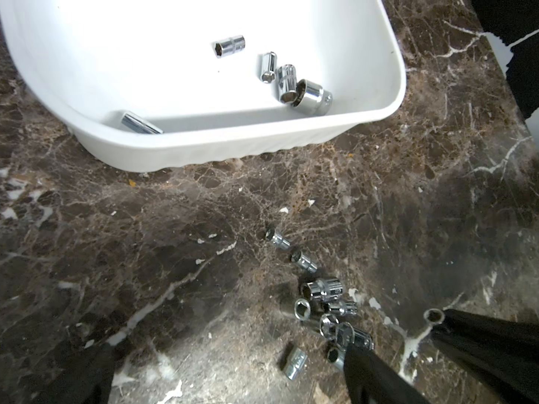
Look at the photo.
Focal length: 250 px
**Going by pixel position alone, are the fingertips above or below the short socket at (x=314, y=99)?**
Below

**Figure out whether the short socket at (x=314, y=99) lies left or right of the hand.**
Right

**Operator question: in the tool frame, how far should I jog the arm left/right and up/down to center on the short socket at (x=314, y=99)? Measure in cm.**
Right by 7 centimetres; up by 8 centimetres

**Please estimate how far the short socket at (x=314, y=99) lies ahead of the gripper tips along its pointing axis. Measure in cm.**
Around 16 centimetres

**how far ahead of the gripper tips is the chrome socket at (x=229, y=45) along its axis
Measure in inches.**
Around 7 inches

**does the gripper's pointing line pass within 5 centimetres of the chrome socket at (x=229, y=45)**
No

